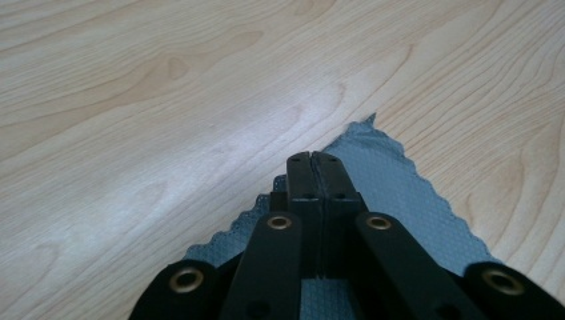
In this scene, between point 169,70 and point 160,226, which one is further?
point 169,70

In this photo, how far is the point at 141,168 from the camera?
14.2 centimetres

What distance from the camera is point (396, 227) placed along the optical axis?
0.070 meters

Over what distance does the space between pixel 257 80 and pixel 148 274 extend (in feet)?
0.378

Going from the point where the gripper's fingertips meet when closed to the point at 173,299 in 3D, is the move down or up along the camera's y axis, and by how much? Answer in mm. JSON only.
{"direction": "down", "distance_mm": 18}

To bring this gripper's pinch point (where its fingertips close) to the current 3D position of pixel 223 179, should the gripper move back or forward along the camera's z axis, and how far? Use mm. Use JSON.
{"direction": "forward", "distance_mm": 33}

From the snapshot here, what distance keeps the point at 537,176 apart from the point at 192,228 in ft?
0.661

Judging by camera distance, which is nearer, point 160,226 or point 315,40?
point 160,226

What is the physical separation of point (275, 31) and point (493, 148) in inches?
6.10

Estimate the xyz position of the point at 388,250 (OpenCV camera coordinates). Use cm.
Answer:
(2.3, 1.9, 6.2)

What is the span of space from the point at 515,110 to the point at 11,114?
0.294 meters

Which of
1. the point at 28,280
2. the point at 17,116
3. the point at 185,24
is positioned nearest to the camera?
the point at 28,280

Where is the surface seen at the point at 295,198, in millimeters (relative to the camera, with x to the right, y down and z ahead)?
(4, 11, 82)

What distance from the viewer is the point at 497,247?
6.04 inches

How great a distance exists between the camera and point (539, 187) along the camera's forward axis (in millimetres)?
171

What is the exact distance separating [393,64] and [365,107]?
42 millimetres

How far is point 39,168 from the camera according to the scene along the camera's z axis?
135 millimetres

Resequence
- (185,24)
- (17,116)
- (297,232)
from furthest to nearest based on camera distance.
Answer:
1. (185,24)
2. (17,116)
3. (297,232)

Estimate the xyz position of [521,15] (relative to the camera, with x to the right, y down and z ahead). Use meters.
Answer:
(0.189, -0.115, 0.228)

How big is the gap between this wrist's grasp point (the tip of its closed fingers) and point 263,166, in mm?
43

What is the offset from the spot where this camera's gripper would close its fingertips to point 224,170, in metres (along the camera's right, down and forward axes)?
(-0.039, -0.003, 0.034)

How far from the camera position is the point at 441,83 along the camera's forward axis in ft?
0.623

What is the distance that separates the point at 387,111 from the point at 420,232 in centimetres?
7.5

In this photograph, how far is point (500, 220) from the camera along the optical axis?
0.159 m

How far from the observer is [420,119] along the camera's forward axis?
17.7 cm

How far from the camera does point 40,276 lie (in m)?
0.120
